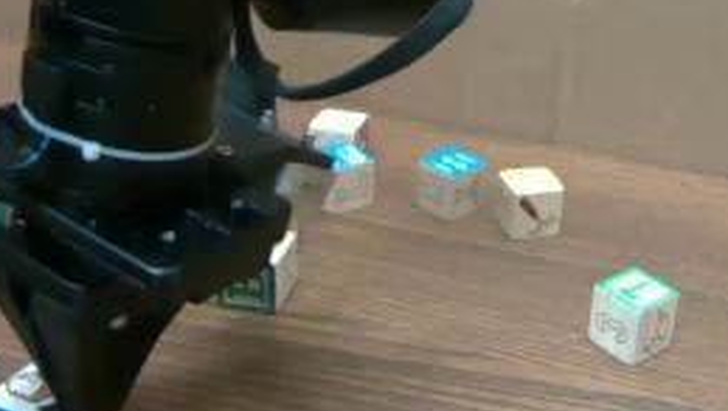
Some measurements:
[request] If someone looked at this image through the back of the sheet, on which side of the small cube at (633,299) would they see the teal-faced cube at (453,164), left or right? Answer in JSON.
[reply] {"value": "right"}
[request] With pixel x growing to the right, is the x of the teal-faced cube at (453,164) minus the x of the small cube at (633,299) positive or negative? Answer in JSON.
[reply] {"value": "negative"}
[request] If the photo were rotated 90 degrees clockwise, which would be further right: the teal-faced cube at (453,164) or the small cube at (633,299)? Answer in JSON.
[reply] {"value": "the teal-faced cube"}
